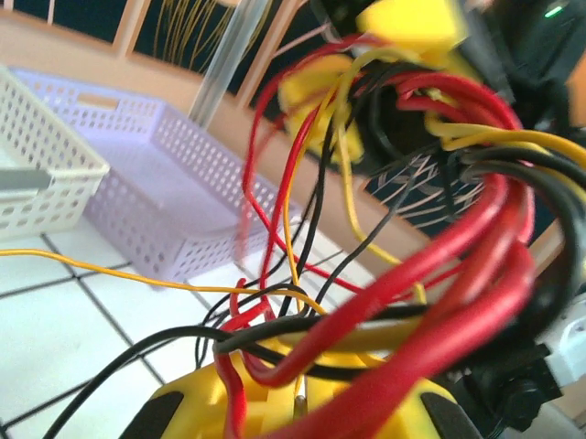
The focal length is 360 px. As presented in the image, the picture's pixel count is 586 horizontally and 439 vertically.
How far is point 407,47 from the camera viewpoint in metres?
0.143

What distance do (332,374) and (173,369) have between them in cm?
27.8

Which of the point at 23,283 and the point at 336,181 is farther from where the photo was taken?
the point at 336,181

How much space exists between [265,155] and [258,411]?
0.827 meters

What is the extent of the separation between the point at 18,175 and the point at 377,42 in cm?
28.3

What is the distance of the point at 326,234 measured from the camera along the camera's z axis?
80.9 centimetres

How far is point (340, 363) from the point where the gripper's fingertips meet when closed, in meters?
0.022

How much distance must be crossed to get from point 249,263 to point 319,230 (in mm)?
334

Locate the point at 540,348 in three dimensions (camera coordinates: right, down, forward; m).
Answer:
(0.245, 0.125, 0.352)

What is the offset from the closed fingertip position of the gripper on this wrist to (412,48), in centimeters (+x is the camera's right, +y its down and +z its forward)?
(4.7, -10.4, 5.0)

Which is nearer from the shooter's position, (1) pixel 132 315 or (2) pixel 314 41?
(1) pixel 132 315

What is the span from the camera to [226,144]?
0.912 meters

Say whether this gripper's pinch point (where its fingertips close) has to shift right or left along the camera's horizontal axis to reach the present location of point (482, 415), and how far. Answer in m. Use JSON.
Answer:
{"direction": "right", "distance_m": 0.200}

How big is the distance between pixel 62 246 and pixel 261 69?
641mm

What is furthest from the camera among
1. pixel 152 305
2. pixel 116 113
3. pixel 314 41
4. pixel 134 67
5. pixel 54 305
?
pixel 314 41

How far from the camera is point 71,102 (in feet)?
1.657

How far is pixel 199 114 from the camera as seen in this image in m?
0.912

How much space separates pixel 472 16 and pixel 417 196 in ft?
1.965

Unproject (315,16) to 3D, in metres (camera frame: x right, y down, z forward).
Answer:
(0.052, -0.439, 0.771)

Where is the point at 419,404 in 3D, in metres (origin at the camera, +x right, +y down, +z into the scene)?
(0.022, 0.031, 0.061)

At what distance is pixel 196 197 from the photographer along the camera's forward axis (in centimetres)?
58.3

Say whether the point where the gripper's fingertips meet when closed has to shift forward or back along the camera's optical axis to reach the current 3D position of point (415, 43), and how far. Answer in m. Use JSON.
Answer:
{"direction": "forward", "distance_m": 0.048}

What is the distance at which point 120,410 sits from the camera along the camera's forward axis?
0.844 ft

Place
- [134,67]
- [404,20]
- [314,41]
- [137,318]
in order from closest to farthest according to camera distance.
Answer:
[404,20], [137,318], [134,67], [314,41]

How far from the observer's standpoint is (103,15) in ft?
1.983

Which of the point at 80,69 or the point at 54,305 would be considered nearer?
the point at 54,305

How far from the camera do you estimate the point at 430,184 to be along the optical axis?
709 mm
